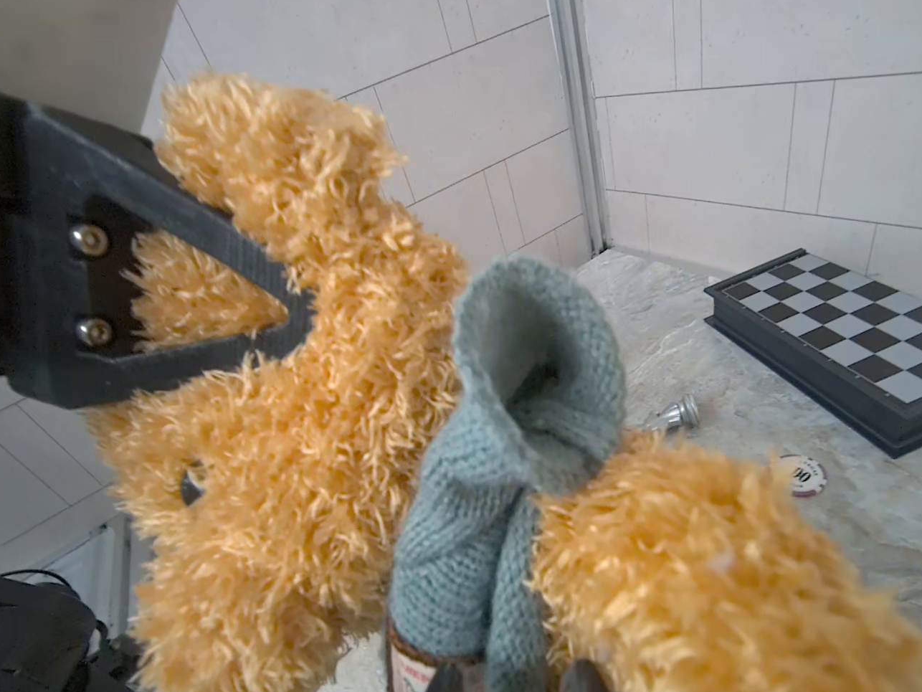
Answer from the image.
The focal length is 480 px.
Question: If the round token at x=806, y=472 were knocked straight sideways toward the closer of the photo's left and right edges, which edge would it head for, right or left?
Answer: right

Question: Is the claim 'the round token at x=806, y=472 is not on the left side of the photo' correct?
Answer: yes

